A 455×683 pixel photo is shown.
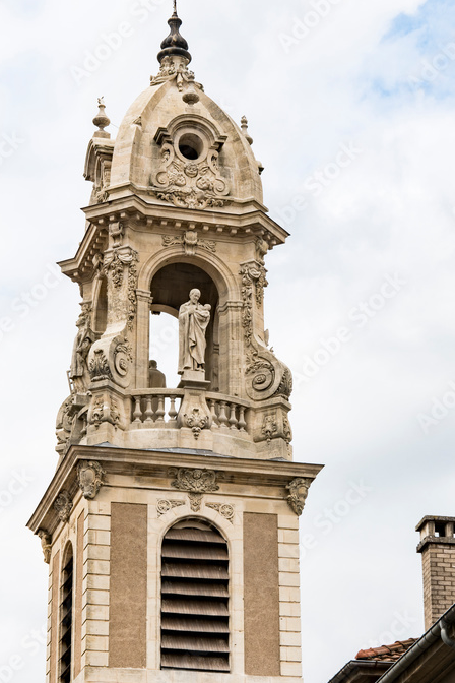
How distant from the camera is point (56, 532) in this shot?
56.8 meters

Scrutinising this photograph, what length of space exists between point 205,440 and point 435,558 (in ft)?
64.7

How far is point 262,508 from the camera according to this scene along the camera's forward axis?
53732mm

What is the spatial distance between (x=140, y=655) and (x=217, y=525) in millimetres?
4027

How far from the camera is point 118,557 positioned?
172 feet

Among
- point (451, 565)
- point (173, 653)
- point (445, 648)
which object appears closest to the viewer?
point (445, 648)

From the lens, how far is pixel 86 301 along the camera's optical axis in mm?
59205

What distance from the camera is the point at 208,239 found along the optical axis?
5763 centimetres

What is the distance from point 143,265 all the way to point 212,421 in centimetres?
520

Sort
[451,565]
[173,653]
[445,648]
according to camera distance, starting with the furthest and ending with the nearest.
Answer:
[173,653], [451,565], [445,648]

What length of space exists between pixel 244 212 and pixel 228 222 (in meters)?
0.56

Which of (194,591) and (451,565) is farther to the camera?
(194,591)

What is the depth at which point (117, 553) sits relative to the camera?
52375 millimetres

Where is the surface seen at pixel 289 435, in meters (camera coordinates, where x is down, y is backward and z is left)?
(2.51, -55.10, -1.67)

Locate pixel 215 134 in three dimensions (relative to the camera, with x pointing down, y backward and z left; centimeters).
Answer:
(-589, -5892, 33)

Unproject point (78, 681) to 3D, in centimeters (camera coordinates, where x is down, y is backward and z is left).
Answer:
(845, -5127, 370)

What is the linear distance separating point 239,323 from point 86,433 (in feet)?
18.3

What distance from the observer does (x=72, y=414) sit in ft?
184

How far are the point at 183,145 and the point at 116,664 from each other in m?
15.7

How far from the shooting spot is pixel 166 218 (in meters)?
57.1

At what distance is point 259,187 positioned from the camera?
5875cm

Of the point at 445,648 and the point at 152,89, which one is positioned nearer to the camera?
the point at 445,648

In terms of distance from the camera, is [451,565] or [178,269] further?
[178,269]
